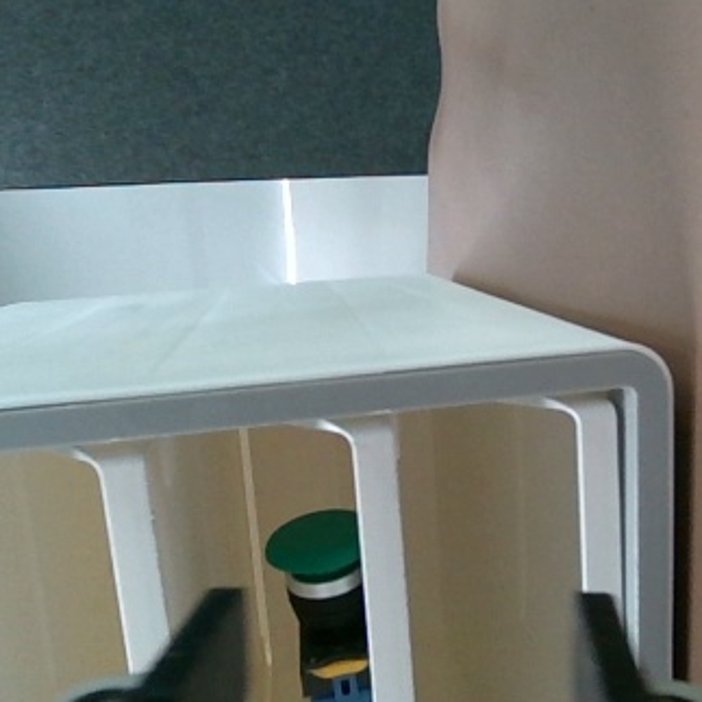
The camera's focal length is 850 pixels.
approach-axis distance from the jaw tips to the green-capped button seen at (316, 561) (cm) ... 11.3
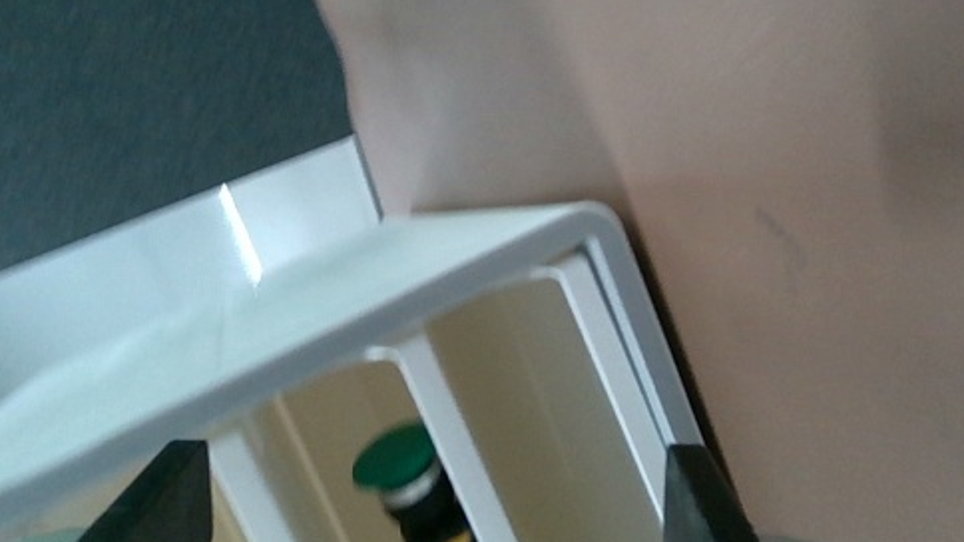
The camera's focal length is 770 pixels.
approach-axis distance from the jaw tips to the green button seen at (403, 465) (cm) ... 13.3
